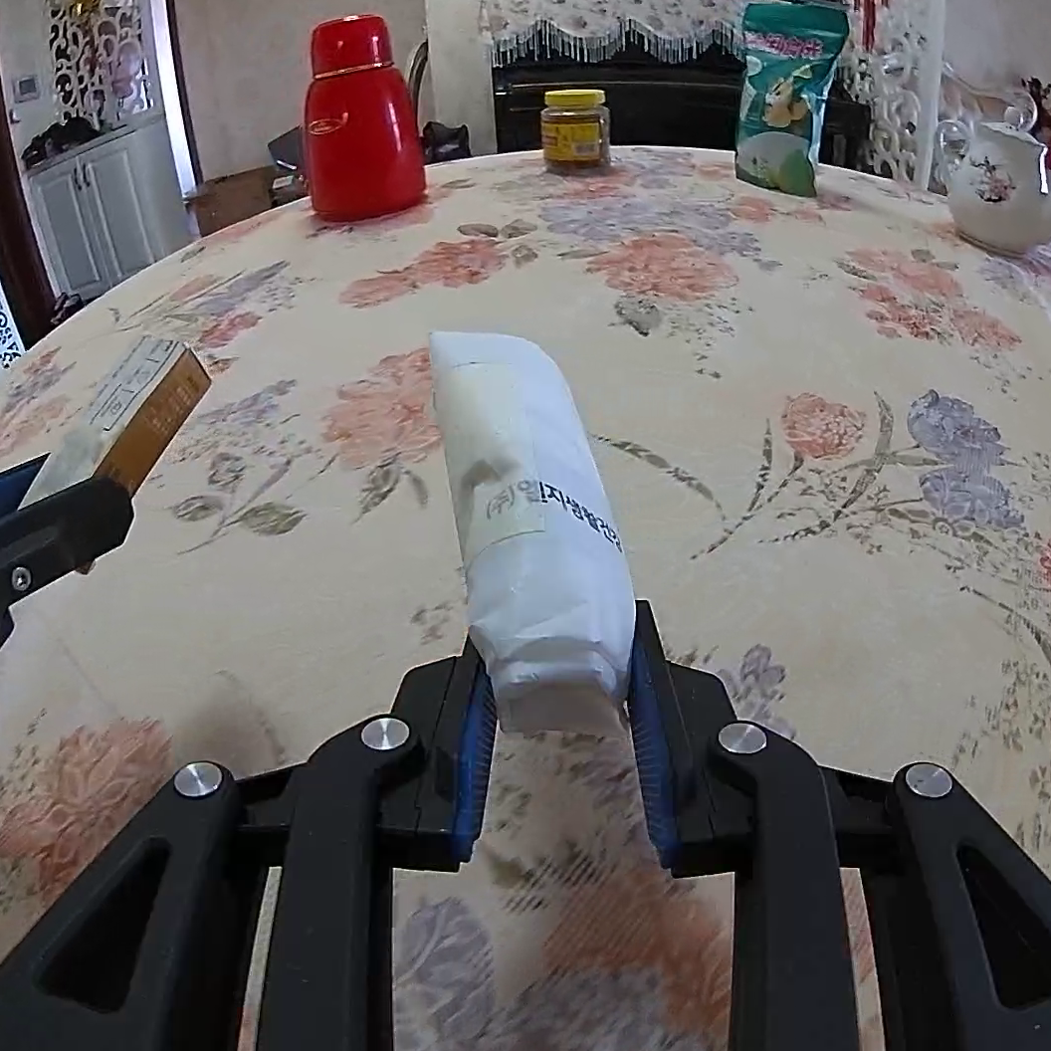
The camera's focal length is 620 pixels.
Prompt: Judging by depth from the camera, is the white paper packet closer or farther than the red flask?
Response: closer

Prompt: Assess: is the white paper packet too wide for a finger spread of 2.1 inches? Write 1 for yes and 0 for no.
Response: 0

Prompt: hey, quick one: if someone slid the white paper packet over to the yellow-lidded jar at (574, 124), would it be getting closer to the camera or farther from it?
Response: farther

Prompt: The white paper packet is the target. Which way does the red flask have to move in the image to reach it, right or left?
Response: right

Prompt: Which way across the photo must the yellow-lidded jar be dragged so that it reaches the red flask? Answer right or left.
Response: left

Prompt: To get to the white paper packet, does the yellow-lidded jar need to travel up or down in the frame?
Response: down

